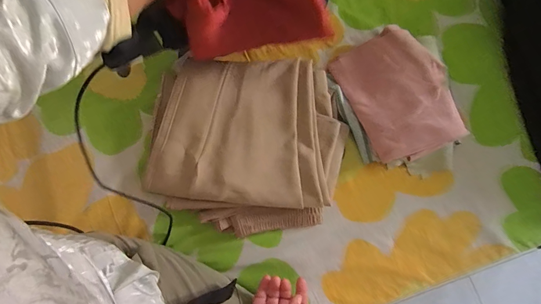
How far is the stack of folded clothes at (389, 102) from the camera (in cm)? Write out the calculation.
Endpoints: (371, 38), (434, 150)
Physical size ≈ 23.1 cm
Apparent size = √((434 - 371)² + (150 - 38)²) = 129 px
Focal length ≈ 320 px
Distance = focal length · physical size / apparent size = 320 · 23.1 / 129 = 57.3 cm
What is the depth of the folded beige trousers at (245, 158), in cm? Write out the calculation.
Endpoints: (151, 144), (345, 144)
Physical size ≈ 34.5 cm
Apparent size = 345 - 151 = 194 px
Distance = focal length · physical size / apparent size = 320 · 34.5 / 194 = 56.9 cm
